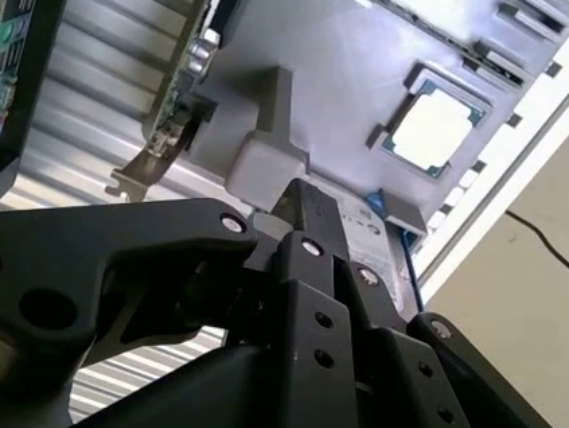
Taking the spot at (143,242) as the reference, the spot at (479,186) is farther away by 30.4cm.
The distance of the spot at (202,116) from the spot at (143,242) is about 25.2cm.
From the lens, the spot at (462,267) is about 138.2cm away.
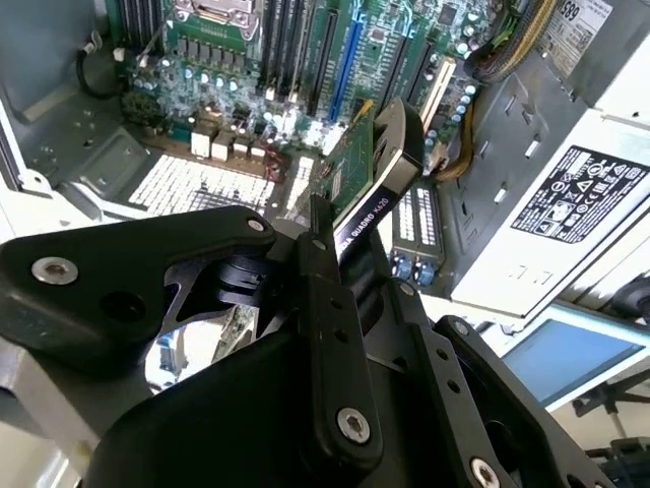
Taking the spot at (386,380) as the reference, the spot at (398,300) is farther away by 2.8cm.
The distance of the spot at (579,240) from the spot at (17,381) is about 30.0cm.
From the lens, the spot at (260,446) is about 6.1cm away.
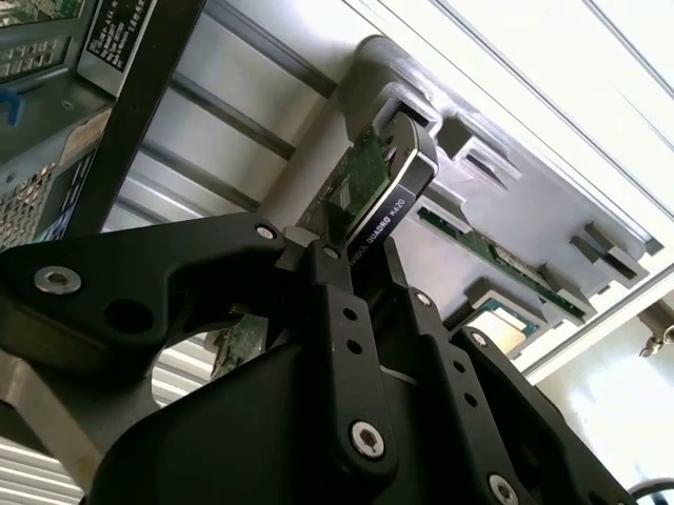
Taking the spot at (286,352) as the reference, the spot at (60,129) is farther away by 6.7cm.
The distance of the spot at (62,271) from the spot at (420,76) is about 18.1cm.
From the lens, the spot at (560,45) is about 19.7cm away.
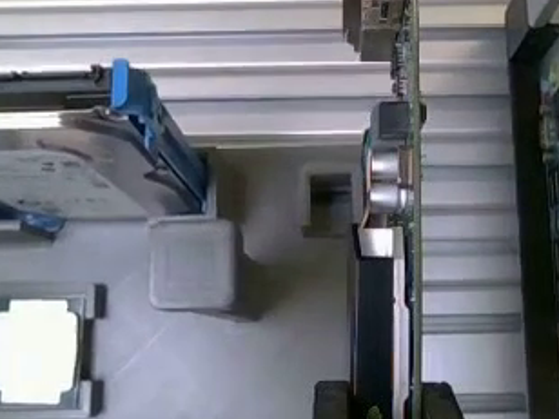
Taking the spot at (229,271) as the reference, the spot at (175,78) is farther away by 16.7cm.
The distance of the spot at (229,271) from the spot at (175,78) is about 19.5cm.
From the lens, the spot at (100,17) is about 41.2cm away.
